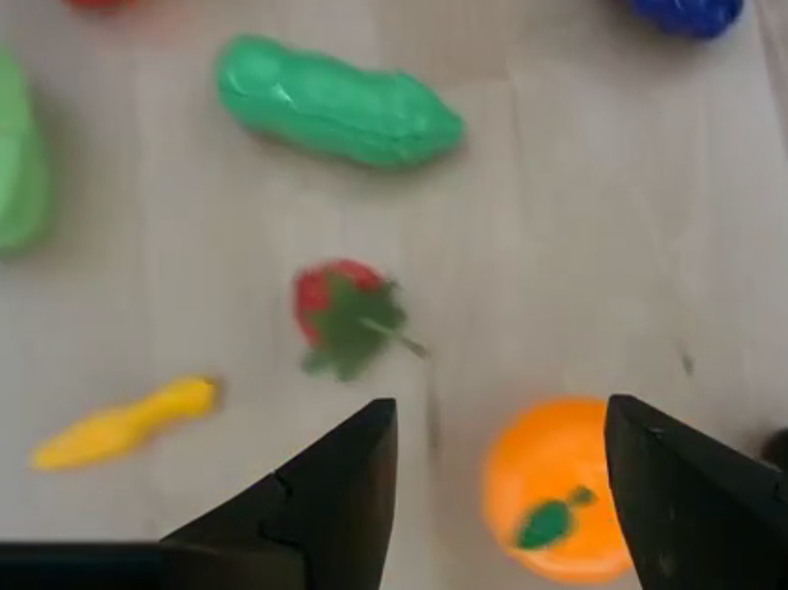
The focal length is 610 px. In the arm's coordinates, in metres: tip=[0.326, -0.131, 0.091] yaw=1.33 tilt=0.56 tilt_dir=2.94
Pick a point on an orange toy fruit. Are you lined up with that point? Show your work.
Orange toy fruit: pixel (549, 503)
Spot straight below the gripper: (471, 438)
Gap right in the picture ~ 0.020 m
Gap up in the picture ~ -0.017 m
Picture right, in the arm's axes = (cos(yaw), sin(yaw)) = (cos(1.33), sin(1.33)) = (0.238, 0.971)
Picture up, in the arm's axes = (-sin(yaw), cos(yaw)) = (-0.971, 0.238)
Move = gap right * picture right + gap up * picture up = 0.020 * (0.238, 0.971) + (-0.017) * (-0.971, 0.238) = (0.021, 0.015) m
Target = tip + move = (0.326, -0.131) + (0.021, 0.015) = (0.347, -0.116) m
Distance to move = sqrt(0.021**2 + 0.015**2) = 0.026 m
Lined up (within 0.02 m)? 0.026 >= 0.02, so no
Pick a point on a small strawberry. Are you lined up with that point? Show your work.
Small strawberry: pixel (350, 316)
Spot straight below the gripper: (471, 438)
Gap right in the picture ~ -0.037 m
Gap up in the picture ~ 0.036 m
Picture right, in the arm's axes = (cos(yaw), sin(yaw)) = (cos(1.33), sin(1.33)) = (0.238, 0.971)
Picture up, in the arm's axes = (-sin(yaw), cos(yaw)) = (-0.971, 0.238)
Move = gap right * picture right + gap up * picture up = -0.037 * (0.238, 0.971) + 0.036 * (-0.971, 0.238) = (-0.044, -0.027) m
Target = tip + move = (0.326, -0.131) + (-0.044, -0.027) = (0.282, -0.158) m
Distance to move = sqrt((-0.044)**2 + (-0.027)**2) = 0.052 m
Lined up (within 0.02 m)? 0.052 >= 0.02, so no
